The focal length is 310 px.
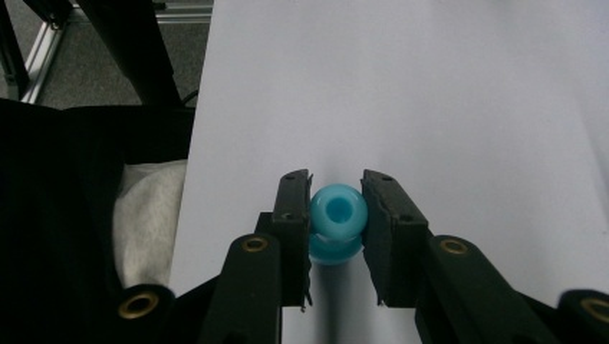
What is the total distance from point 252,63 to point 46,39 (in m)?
1.260

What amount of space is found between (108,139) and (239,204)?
0.178 m

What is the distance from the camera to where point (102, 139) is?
0.797 feet

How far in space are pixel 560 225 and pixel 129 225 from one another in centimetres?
23.6

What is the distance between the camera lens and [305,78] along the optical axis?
0.157m

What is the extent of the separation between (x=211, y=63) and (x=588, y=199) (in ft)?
0.596

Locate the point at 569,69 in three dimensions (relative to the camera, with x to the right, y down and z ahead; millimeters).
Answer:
(129, -50, 151)

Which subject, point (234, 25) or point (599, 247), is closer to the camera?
point (599, 247)

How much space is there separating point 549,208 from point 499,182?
0.069 ft

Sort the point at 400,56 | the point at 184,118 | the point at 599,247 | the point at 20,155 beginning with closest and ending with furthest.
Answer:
the point at 599,247 → the point at 400,56 → the point at 20,155 → the point at 184,118

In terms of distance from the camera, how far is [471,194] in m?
0.131

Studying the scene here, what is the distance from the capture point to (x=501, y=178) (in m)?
0.132

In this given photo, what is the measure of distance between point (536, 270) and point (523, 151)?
5.1 cm

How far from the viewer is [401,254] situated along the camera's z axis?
67 mm

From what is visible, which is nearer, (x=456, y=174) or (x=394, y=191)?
(x=394, y=191)

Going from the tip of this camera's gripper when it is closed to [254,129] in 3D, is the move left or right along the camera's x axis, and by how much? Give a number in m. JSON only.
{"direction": "left", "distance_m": 0.032}

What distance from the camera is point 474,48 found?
15.8 cm

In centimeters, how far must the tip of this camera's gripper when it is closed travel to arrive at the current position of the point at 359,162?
3.3

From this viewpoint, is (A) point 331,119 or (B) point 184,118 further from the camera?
(B) point 184,118

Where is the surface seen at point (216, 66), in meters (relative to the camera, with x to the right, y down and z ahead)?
(-0.046, -0.055, 0.162)

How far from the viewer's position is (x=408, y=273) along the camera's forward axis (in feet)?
0.223

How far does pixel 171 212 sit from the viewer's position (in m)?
0.225

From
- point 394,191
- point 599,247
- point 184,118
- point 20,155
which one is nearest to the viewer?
point 394,191

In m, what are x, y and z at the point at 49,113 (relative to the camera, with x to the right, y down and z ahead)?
(-0.194, -0.044, 0.236)

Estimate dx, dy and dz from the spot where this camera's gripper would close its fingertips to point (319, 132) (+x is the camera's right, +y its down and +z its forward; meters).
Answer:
(-0.002, -0.025, 0.033)

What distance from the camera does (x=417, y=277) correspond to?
0.068 metres

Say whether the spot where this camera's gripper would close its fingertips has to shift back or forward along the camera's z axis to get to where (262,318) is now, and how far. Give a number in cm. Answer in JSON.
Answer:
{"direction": "back", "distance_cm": 6.6}
